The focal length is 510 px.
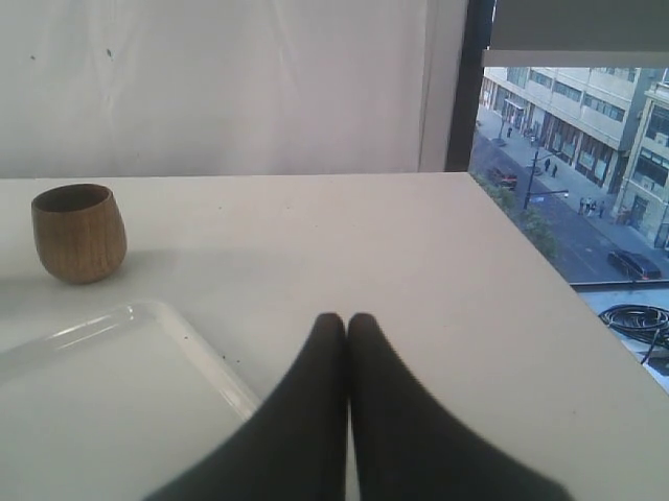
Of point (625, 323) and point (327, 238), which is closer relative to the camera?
point (327, 238)

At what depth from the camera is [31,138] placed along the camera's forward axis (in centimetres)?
72.8

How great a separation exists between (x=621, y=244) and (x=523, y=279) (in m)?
1.735

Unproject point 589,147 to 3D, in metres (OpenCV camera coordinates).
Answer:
(1.035, -0.317, 2.087)

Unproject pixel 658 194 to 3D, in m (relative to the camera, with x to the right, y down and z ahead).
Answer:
(1.268, -0.123, 2.018)

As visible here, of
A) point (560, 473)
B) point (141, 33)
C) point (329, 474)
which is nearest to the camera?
point (329, 474)

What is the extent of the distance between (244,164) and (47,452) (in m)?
0.529

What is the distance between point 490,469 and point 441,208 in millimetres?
590

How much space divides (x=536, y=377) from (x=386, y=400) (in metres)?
0.333

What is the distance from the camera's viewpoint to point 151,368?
0.373 meters

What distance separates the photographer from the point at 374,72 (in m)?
0.742

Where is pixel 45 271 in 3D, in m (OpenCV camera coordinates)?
(-0.272, 0.043, 0.491)

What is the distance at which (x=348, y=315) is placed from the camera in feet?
1.423

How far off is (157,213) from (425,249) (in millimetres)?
318

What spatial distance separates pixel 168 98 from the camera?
72.5 cm

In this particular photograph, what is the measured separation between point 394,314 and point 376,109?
16.45 inches

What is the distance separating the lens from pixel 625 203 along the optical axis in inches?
82.60

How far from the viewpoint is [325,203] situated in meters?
0.648

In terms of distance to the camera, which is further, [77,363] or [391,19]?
[391,19]

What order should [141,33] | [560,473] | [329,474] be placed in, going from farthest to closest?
[141,33] > [560,473] > [329,474]

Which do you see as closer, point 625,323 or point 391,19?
point 391,19

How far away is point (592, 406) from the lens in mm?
347

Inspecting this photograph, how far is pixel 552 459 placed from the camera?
0.308 metres
